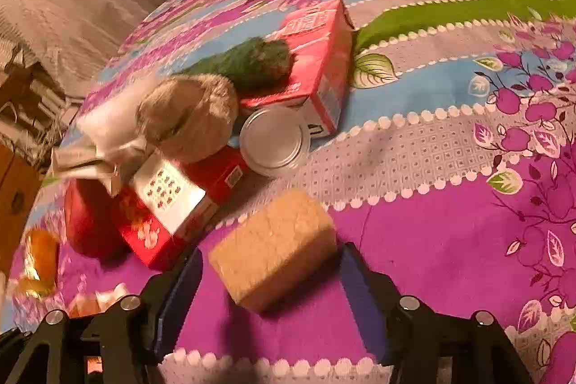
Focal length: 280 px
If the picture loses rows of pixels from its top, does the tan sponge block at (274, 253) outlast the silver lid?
yes

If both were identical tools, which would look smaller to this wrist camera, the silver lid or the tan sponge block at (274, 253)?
the silver lid

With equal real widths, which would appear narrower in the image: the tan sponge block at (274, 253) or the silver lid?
the silver lid

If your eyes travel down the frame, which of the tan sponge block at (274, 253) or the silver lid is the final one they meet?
the tan sponge block

